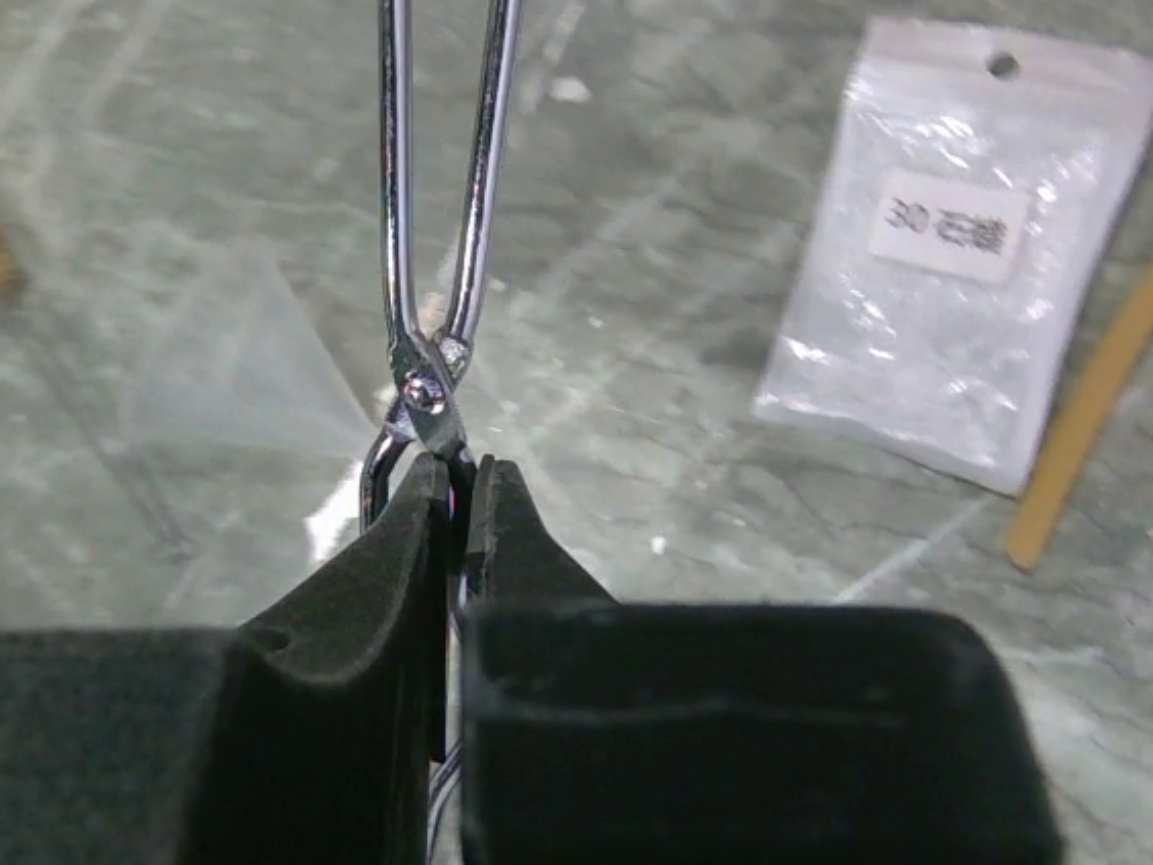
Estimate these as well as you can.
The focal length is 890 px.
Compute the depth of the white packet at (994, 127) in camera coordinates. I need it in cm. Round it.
Looks like 19 cm.
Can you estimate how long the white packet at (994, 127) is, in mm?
It's 94 mm long.
